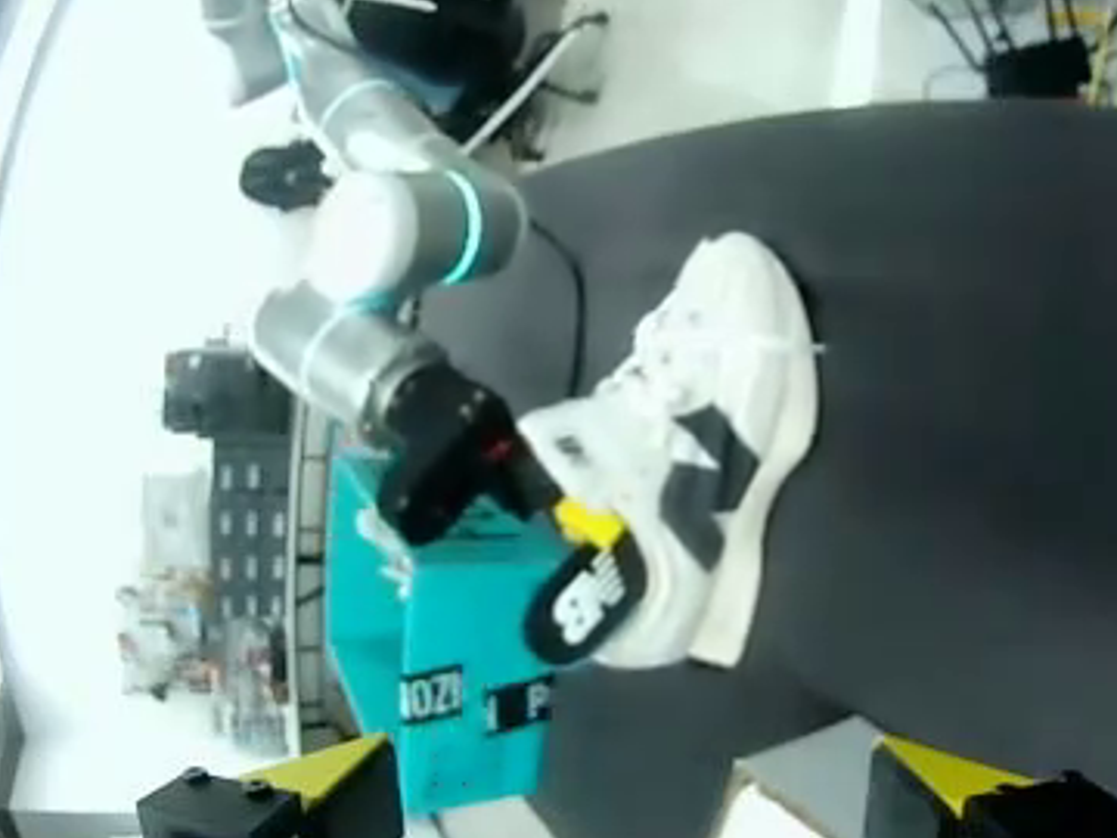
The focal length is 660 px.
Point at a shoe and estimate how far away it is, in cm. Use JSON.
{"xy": [687, 445], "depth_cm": 38.7}
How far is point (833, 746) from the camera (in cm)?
32.4
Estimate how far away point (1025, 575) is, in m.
0.281
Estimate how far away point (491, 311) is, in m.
0.789
